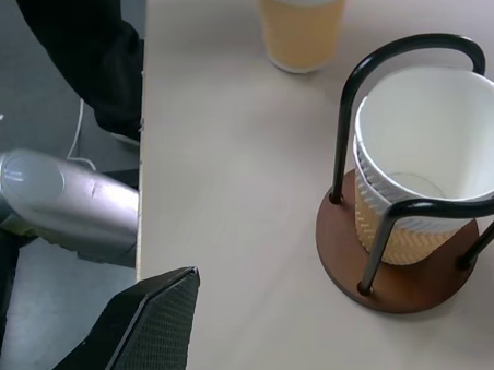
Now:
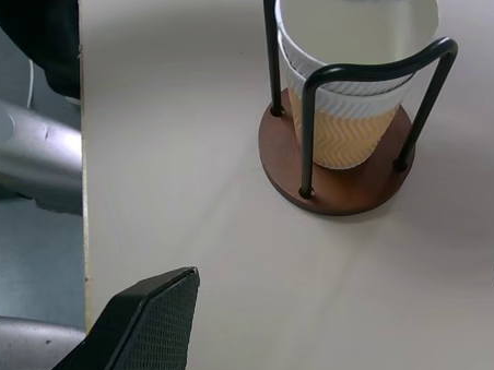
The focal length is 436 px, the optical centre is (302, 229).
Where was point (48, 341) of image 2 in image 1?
out of view
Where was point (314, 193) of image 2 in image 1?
[373, 290]
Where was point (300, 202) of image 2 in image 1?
[357, 297]
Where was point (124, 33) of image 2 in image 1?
[183, 107]
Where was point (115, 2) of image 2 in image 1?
[176, 76]
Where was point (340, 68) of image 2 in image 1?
[426, 203]
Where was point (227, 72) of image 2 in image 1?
[284, 152]
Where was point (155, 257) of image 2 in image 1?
[203, 347]
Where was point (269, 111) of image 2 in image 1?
[328, 198]
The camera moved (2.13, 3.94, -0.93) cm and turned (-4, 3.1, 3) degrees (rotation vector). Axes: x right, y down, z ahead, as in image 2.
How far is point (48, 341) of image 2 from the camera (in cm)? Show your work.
In image 1: out of view, so can't triangulate
Depth ≈ 39.8 cm
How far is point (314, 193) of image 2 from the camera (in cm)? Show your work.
In image 1: (373, 290)
Lens distortion: small
With the camera's turn undone = (373, 290) rotated by (4, -3.1, -3) degrees = (351, 256)
Parallax in y = 256 - 193 = 63 px
Pixels from centre = 256 - 229 = 27 px
Depth = (focal length × move down - pixels from centre × move ahead) / parallax = (436 × 3.94 - 27 × (-0.93)) / 63 = (1717.84 - (-25.11)) / 63 = 1742.95 / 63 = 27.7 cm
